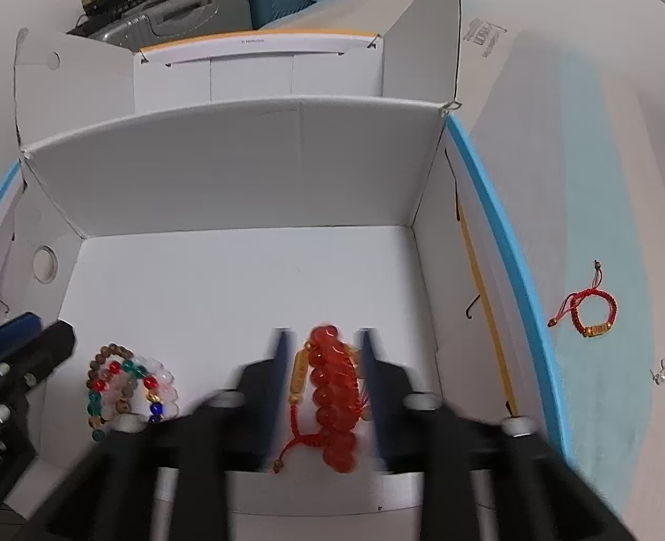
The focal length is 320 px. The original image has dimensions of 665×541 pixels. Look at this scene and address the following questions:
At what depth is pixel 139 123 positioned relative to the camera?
0.550 ft

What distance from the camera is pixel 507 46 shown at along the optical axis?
600mm

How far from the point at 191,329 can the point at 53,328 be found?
122mm

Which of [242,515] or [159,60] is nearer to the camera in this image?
[242,515]

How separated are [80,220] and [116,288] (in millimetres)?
82

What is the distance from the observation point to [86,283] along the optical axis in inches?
9.22

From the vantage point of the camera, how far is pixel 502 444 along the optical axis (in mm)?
63

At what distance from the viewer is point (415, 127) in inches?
7.44

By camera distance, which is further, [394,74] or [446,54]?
[394,74]

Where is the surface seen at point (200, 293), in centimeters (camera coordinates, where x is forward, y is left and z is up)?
(23.6, 10.2, -1.8)

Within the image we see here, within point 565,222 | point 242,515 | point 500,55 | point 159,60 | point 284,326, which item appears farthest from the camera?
point 500,55

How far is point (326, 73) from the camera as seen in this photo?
1.168 feet

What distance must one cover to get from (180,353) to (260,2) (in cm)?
89.4

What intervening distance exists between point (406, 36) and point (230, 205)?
0.783 ft

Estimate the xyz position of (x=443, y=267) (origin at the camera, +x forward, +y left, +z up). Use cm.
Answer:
(20.6, -7.4, 0.2)

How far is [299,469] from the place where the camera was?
17.5 cm

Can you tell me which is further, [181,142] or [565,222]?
[565,222]

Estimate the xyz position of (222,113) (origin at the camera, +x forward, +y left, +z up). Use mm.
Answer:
(174, 67, 96)

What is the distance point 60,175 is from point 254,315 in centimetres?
20.5

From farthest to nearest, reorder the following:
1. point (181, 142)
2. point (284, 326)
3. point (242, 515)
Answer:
point (284, 326) → point (181, 142) → point (242, 515)

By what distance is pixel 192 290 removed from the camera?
23.7 centimetres

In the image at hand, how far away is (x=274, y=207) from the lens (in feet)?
0.813
